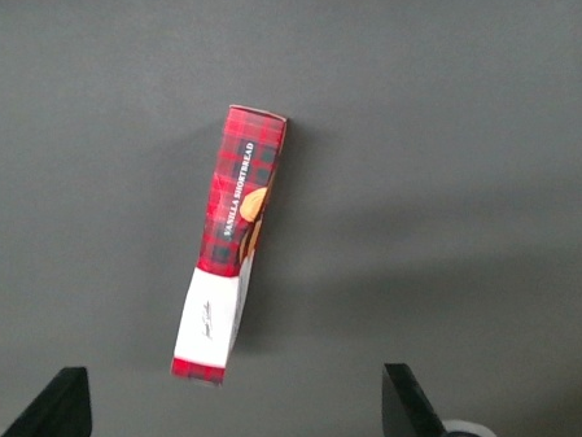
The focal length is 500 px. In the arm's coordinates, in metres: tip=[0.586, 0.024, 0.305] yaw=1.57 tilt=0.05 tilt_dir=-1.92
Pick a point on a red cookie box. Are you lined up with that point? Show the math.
Red cookie box: pixel (230, 241)
Where the gripper would land: (269, 216)
Gap right in the image: about -0.023 m
Gap up in the image: about 0.001 m
Image right, in the arm's axes = (cos(yaw), sin(yaw)) = (cos(1.57), sin(1.57)) = (0.001, 1.000)
Image up, in the arm's axes = (-sin(yaw), cos(yaw)) = (-1.000, 0.001)
Move = gap right * image right + gap up * image up = -0.023 * (0.001, 1.000) + 0.001 * (-1.000, 0.001) = (-0.001, -0.023) m
New position = tip + move = (0.586, 0.024) + (-0.001, -0.023) = (0.585, 0.001) m
Length of the move = sqrt((-0.001)^2 + (-0.023)^2) = 0.023 m
Lined up (within 0.02 m)? 0.023 >= 0.02, so no
